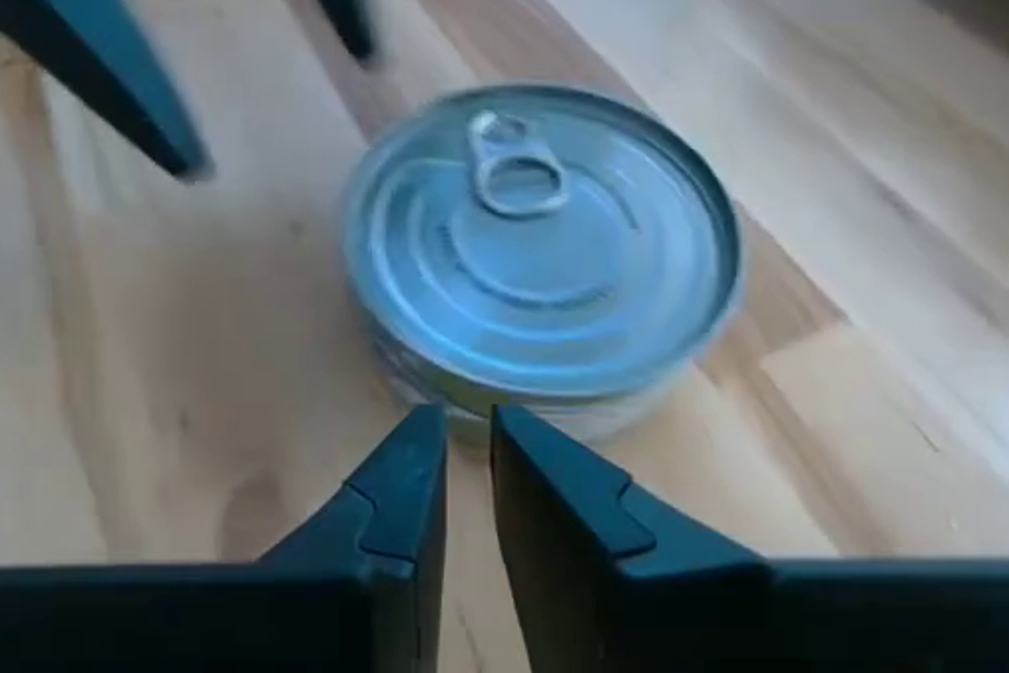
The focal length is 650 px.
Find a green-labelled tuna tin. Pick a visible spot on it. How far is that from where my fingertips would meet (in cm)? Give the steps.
Where the fingertips would meet: at (478, 428), depth: about 10.9 cm
Green-labelled tuna tin: at (546, 249), depth: about 13.6 cm
Forward = object depth - fingertip depth = 13.6 - 10.9 = 2.7 cm
Right of the fingertips: about 1.7 cm
Down from the fingertips: about -3.3 cm
Total distance = sqrt(forward^2 + right^2 + down^2) = sqrt(2.7^2 + 1.7^2 + (-3.3)^2) = 4.6 cm
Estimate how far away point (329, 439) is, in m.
0.147
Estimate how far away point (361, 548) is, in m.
0.061
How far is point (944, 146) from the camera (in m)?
0.194
